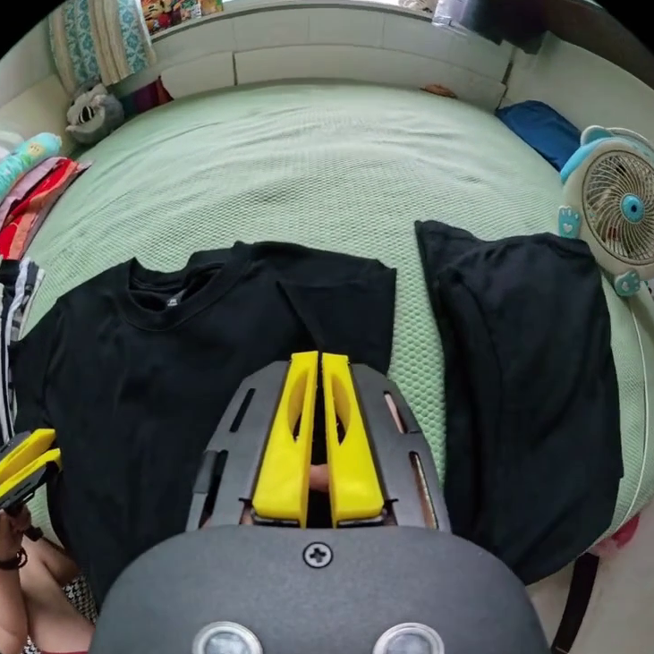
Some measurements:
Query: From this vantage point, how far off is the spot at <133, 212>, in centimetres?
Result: Roughly 40.4 cm.
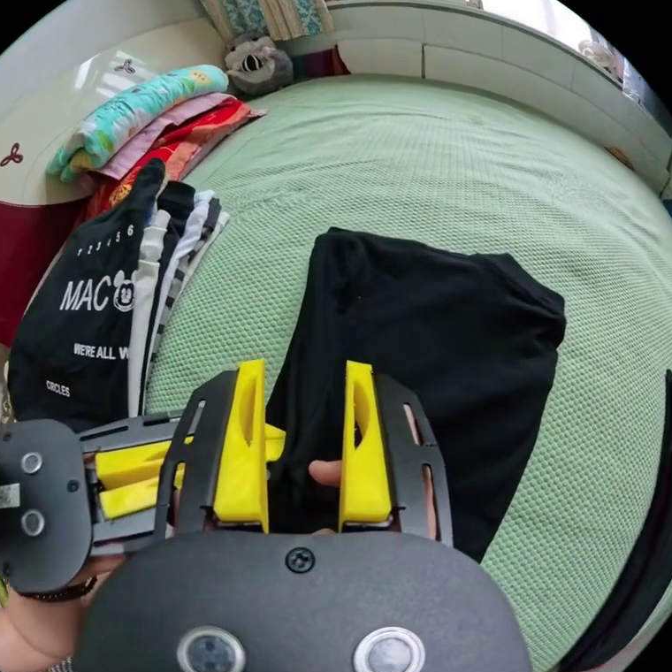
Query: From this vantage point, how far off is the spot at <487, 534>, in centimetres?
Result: Roughly 15.9 cm.
